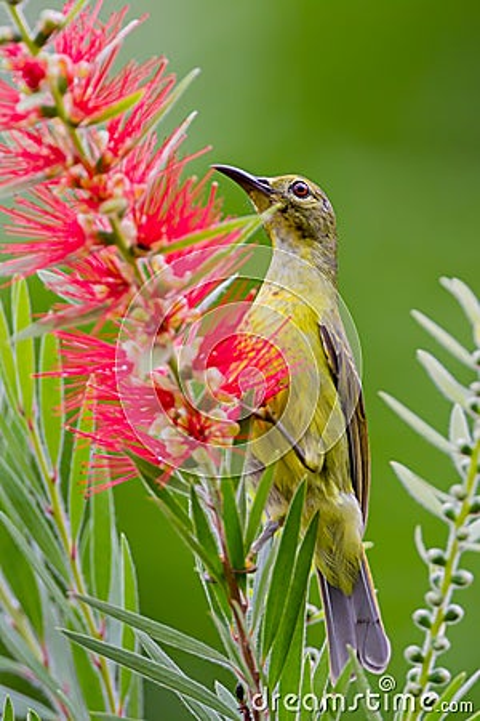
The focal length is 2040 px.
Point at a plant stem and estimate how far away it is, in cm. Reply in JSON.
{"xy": [71, 555], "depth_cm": 41.3}
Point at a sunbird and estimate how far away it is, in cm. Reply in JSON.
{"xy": [316, 410], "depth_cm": 56.6}
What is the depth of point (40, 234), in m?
0.38
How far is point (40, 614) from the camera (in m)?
0.42
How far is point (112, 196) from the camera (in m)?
0.36
